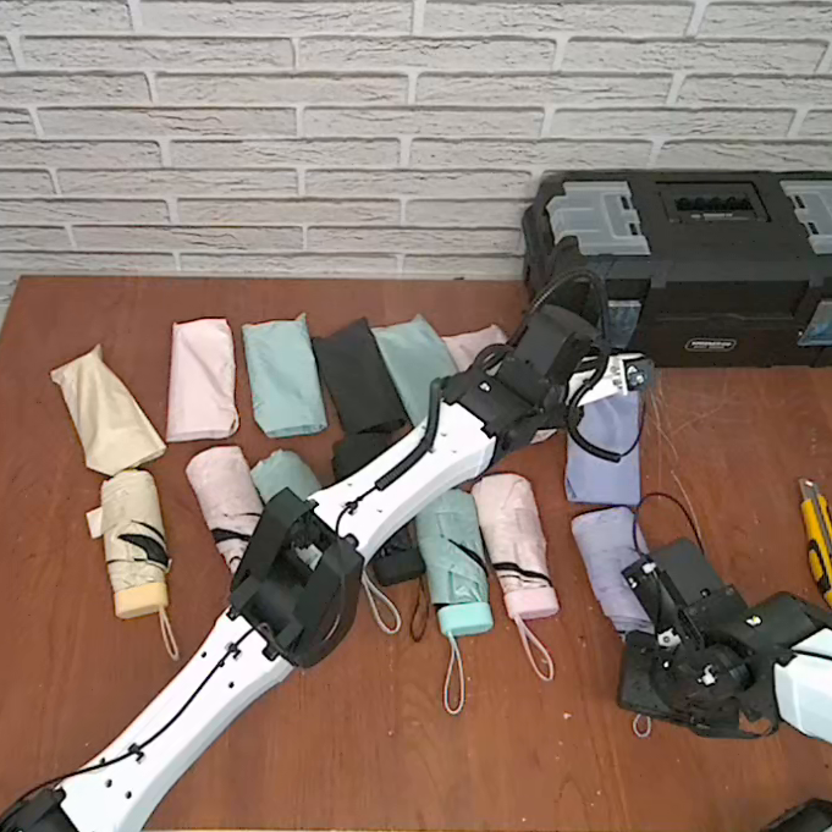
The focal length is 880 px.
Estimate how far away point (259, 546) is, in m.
0.715
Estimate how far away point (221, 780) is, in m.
0.823
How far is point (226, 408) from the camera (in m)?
1.068
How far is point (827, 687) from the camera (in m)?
0.562
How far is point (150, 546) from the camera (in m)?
0.933
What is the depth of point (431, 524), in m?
0.953
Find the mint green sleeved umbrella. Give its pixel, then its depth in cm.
(281, 369), 111.7 cm
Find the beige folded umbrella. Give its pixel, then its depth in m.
(127, 522), 0.947 m
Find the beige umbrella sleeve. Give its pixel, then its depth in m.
(113, 430), 1.040 m
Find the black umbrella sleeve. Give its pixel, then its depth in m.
(359, 387), 1.098 m
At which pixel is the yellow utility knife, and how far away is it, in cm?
(825, 552), 95.5 cm
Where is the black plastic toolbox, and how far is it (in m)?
(758, 268), 1.020 m
